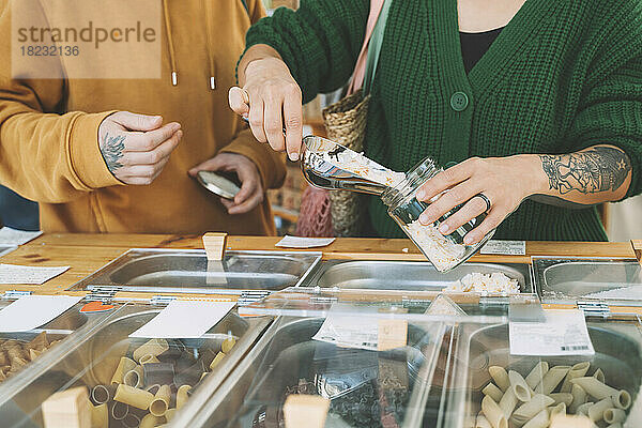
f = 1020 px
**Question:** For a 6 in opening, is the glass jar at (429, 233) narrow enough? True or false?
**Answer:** true

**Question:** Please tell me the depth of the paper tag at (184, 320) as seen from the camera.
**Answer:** 41.9 in

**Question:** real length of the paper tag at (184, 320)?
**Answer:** 4.4 in

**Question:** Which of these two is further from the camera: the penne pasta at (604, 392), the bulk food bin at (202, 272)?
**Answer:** the bulk food bin

